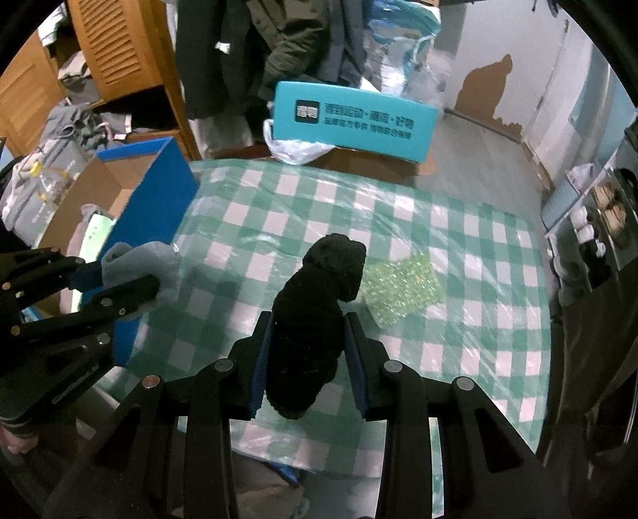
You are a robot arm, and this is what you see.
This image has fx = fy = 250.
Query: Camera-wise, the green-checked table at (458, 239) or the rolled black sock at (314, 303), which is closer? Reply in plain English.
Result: The rolled black sock is closer to the camera.
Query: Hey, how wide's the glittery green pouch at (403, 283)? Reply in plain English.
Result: Best guess: 7.3 centimetres.
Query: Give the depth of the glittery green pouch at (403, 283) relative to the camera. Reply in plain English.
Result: Roughly 29.4 centimetres from the viewpoint.
